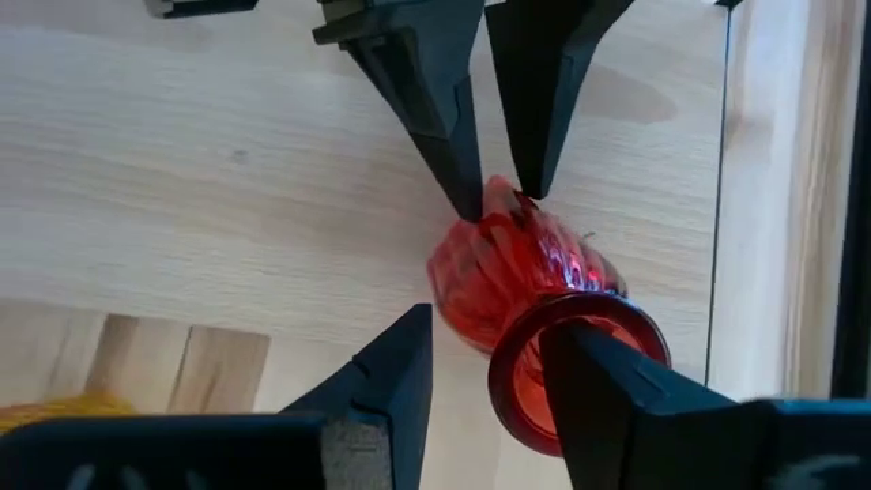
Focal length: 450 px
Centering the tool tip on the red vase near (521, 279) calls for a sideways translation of 0.5 in to the right.
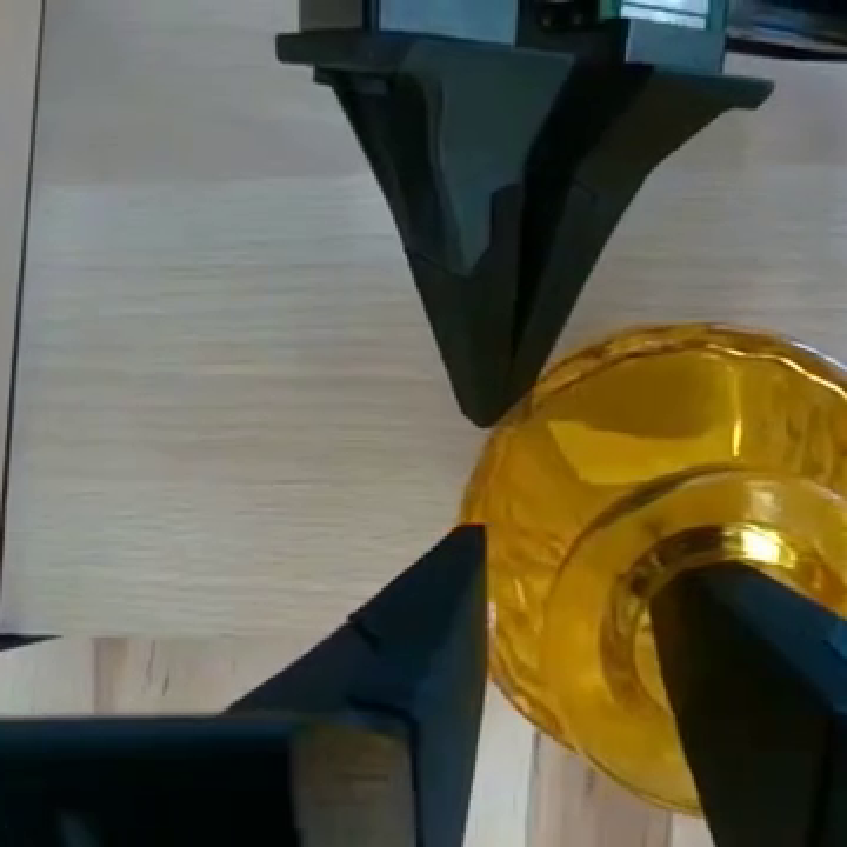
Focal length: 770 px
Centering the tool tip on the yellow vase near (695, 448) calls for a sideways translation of 0.6 in to the right.
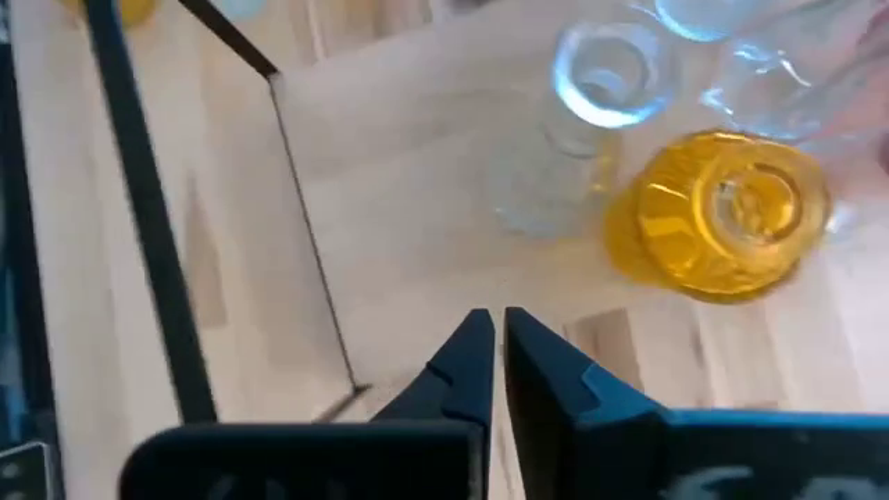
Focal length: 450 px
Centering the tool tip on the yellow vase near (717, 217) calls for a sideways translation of 3.3 in to the right.
